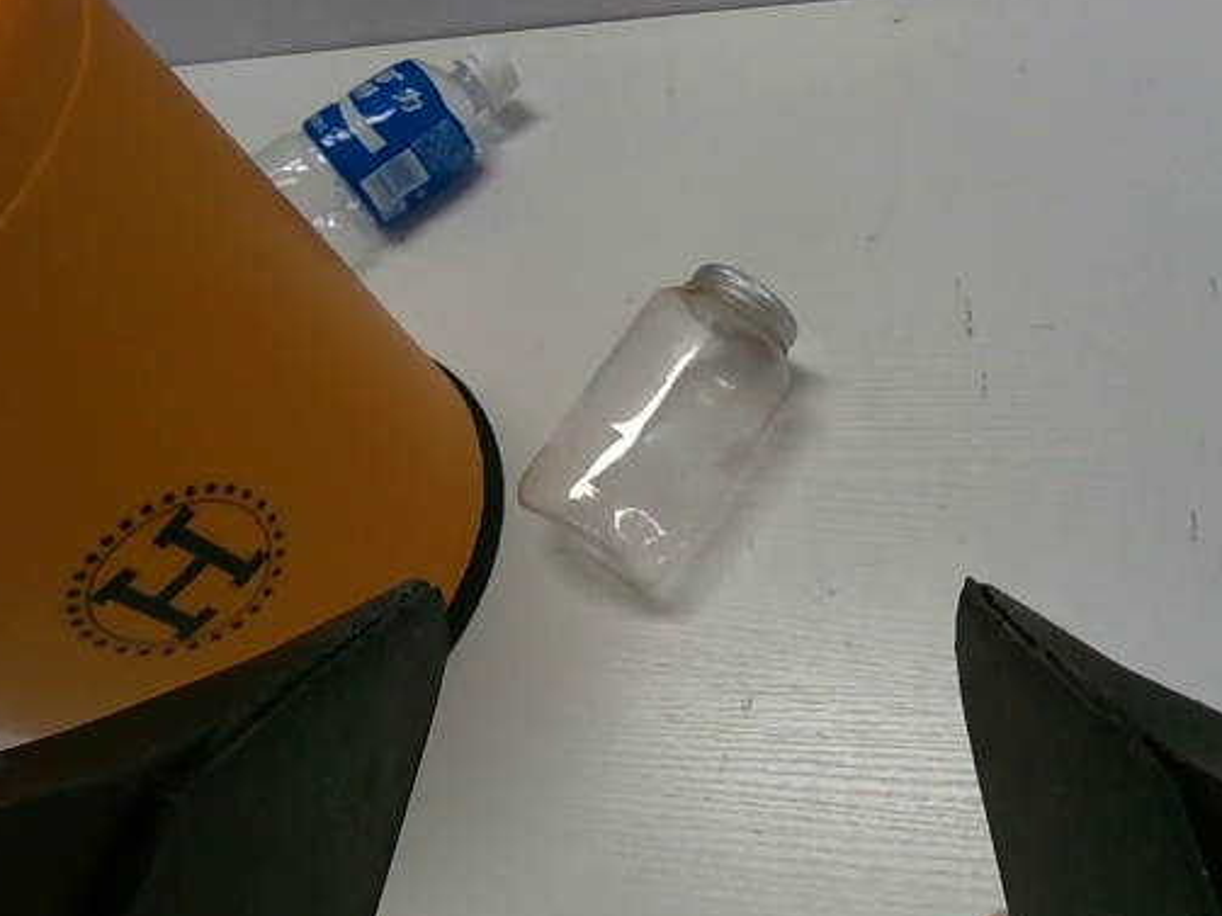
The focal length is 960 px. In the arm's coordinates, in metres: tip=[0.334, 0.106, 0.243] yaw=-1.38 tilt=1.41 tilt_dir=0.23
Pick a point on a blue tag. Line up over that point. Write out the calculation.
Blue tag: pixel (394, 144)
Spot straight below the gripper: (861, 850)
Offset right in the picture ≈ -0.220 m
Offset up in the picture ≈ 0.348 m
Picture right, in the arm's axes = (cos(yaw), sin(yaw)) = (cos(-1.38), sin(-1.38)) = (0.190, -0.982)
Picture up, in the arm's axes = (-sin(yaw), cos(yaw)) = (0.982, 0.190)
Move = offset right * picture right + offset up * picture up = -0.220 * (0.190, -0.982) + 0.348 * (0.982, 0.190) = (0.300, 0.282) m
Target = tip + move = (0.334, 0.106) + (0.300, 0.282) = (0.634, 0.388) m
Length of the move = sqrt(0.300^2 + 0.282^2) = 0.412 m
Lined up before moving (within 0.02 m)? 0.412 >= 0.02, so no
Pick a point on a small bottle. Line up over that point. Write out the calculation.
Small bottle: pixel (637, 467)
Spot straight below the gripper: (861, 850)
Offset right in the picture ≈ -0.078 m
Offset up in the picture ≈ 0.143 m
Picture right, in the arm's axes = (cos(yaw), sin(yaw)) = (cos(-1.38), sin(-1.38)) = (0.190, -0.982)
Picture up, in the arm's axes = (-sin(yaw), cos(yaw)) = (0.982, 0.190)
Move = offset right * picture right + offset up * picture up = -0.078 * (0.190, -0.982) + 0.143 * (0.982, 0.190) = (0.126, 0.104) m
Target = tip + move = (0.334, 0.106) + (0.126, 0.104) = (0.460, 0.210) m
Length of the move = sqrt(0.126^2 + 0.104^2) = 0.163 m
Lined up before moving (within 0.02 m)? 0.163 >= 0.02, so no
